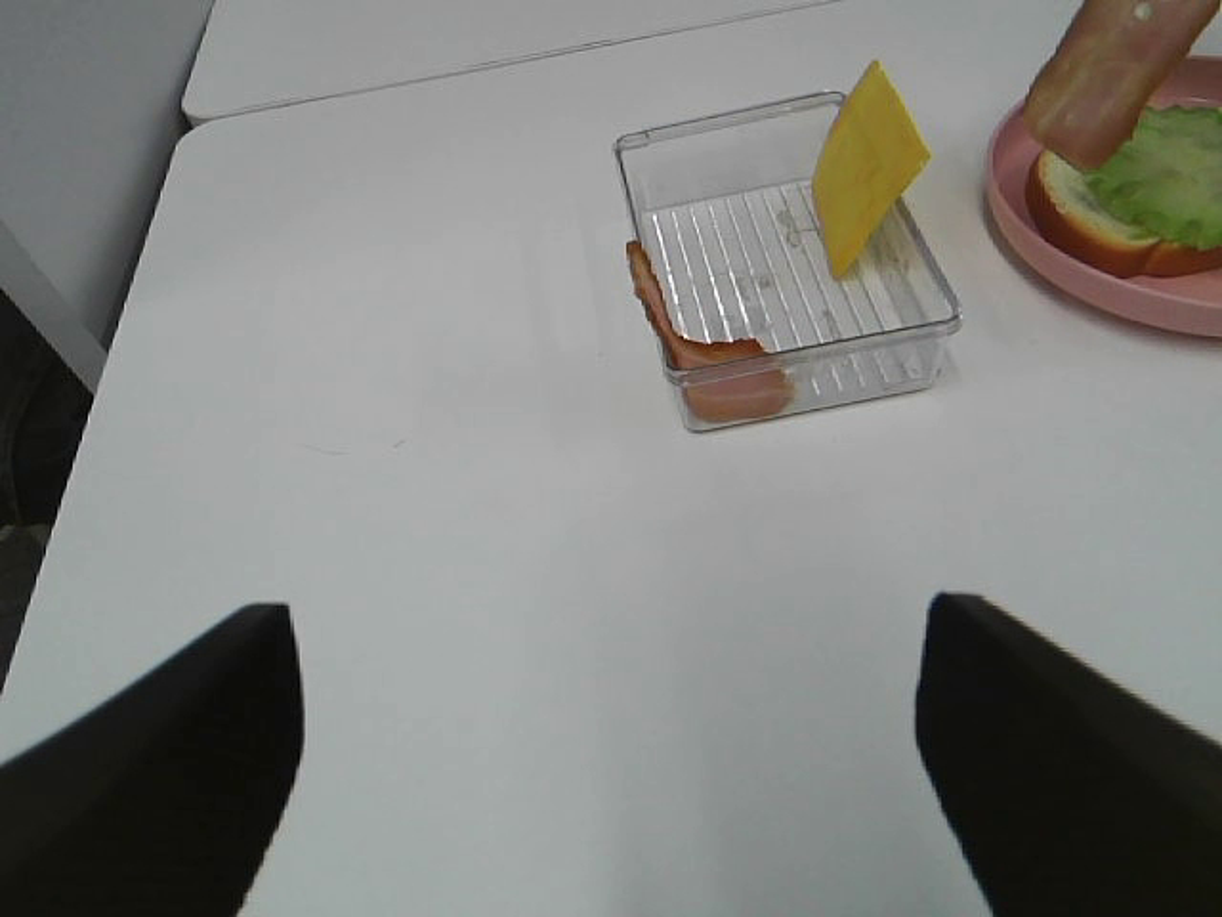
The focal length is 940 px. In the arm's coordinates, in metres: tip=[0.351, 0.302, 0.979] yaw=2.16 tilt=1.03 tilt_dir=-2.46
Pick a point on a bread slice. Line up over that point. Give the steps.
Bread slice: pixel (1066, 214)
Going straight down, the gripper lands: below the image
Error right in the image ≈ 0.202 m
Error up in the image ≈ 0.323 m
Image right, in the arm's axes = (cos(yaw), sin(yaw)) = (cos(2.16), sin(2.16)) = (-0.556, 0.831)
Image up, in the arm's axes = (-sin(yaw), cos(yaw)) = (-0.831, -0.556)
Move = error right · image right + error up · image up = 0.202 · (-0.556, 0.831) + 0.323 · (-0.831, -0.556) = (-0.381, -0.012) m
Goal = tip + move = (0.351, 0.302) + (-0.381, -0.012) = (-0.030, 0.290) m
Distance to move = √((-0.381)² + (-0.012)²) = 0.381 m
Already lined up (within 0.02 m)? 0.381 ≥ 0.02, so no
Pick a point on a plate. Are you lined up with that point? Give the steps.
Plate: pixel (1177, 304)
Going straight down, the gripper lands: below the image
Error right in the image ≈ 0.229 m
Error up in the image ≈ 0.253 m
Image right, in the arm's axes = (cos(yaw), sin(yaw)) = (cos(2.16), sin(2.16)) = (-0.556, 0.831)
Image up, in the arm's axes = (-sin(yaw), cos(yaw)) = (-0.831, -0.556)
Move = error right · image right + error up · image up = 0.229 · (-0.556, 0.831) + 0.253 · (-0.831, -0.556) = (-0.338, 0.050) m
Goal = tip + move = (0.351, 0.302) + (-0.338, 0.050) = (0.013, 0.352) m
Distance to move = √((-0.338)² + 0.050²) = 0.342 m
Lined up (within 0.02 m)? 0.342 ≥ 0.02, so no
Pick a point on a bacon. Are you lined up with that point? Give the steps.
Bacon: pixel (1121, 46)
Going straight down, the gripper lands: below the image
Error right in the image ≈ 0.197 m
Error up in the image ≈ 0.313 m
Image right, in the arm's axes = (cos(yaw), sin(yaw)) = (cos(2.16), sin(2.16)) = (-0.556, 0.831)
Image up, in the arm's axes = (-sin(yaw), cos(yaw)) = (-0.831, -0.556)
Move = error right · image right + error up · image up = 0.197 · (-0.556, 0.831) + 0.313 · (-0.831, -0.556) = (-0.370, -0.010) m
Goal = tip + move = (0.351, 0.302) + (-0.370, -0.010) = (-0.019, 0.292) m
Distance to move = √((-0.370)² + (-0.010)²) = 0.370 m
Lined up (within 0.02 m)? 0.370 ≥ 0.02, so no
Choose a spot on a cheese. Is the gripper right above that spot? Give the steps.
Cheese: pixel (871, 157)
Going straight down, the gripper lands: below the image
Error right in the image ≈ 0.110 m
Error up in the image ≈ 0.351 m
Image right, in the arm's axes = (cos(yaw), sin(yaw)) = (cos(2.16), sin(2.16)) = (-0.556, 0.831)
Image up, in the arm's axes = (-sin(yaw), cos(yaw)) = (-0.831, -0.556)
Move = error right · image right + error up · image up = 0.110 · (-0.556, 0.831) + 0.351 · (-0.831, -0.556) = (-0.353, -0.104) m
Goal = tip + move = (0.351, 0.302) + (-0.353, -0.104) = (-0.002, 0.198) m
Distance to move = √((-0.353)² + (-0.104)²) = 0.368 m
Lined up (within 0.02 m)? 0.368 ≥ 0.02, so no
